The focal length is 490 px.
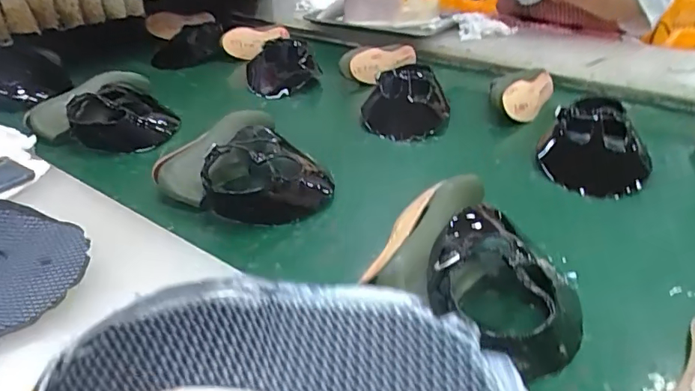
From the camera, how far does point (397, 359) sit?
0.22 m

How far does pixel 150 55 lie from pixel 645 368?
120.4 centimetres

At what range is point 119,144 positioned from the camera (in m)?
0.81

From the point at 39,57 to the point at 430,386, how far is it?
47.51 inches

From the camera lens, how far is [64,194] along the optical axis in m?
0.63

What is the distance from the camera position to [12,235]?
0.49 m

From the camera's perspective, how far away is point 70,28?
106.9 cm

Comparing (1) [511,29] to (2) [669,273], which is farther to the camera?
(1) [511,29]

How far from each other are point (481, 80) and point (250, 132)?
592 mm

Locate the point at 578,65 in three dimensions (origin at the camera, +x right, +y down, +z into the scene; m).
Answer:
(0.455, -0.256, 0.967)

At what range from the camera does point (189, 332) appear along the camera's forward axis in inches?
8.41

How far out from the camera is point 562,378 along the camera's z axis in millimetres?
412

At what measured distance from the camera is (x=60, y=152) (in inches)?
32.75

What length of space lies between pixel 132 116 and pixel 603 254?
2.349 feet

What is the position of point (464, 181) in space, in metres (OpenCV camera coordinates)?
(0.133, -0.016, 0.559)

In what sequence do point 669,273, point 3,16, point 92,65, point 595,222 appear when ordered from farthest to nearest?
point 92,65 → point 3,16 → point 595,222 → point 669,273

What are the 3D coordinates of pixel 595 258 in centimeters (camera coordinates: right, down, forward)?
(28.6, 7.3, 56.9)

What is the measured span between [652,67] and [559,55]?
17.2 cm

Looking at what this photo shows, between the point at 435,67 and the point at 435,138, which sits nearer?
the point at 435,138

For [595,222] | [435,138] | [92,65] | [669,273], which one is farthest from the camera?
[92,65]

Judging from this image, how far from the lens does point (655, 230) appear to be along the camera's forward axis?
2.045 ft

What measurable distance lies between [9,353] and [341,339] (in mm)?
306

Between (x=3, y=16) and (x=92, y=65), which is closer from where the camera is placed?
(x=3, y=16)
